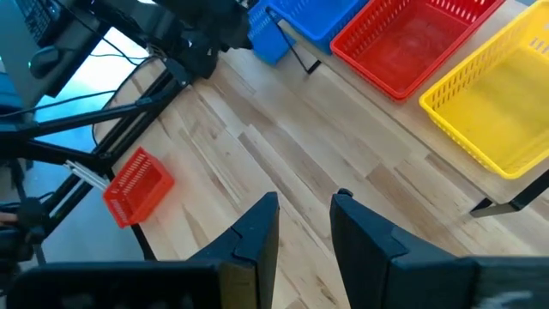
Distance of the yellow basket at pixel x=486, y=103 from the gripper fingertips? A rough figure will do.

31 cm

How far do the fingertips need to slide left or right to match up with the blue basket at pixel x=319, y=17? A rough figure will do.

Right by 5 cm

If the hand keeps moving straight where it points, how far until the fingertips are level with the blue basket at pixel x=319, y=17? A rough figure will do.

38 cm

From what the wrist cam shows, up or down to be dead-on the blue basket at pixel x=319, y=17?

Up

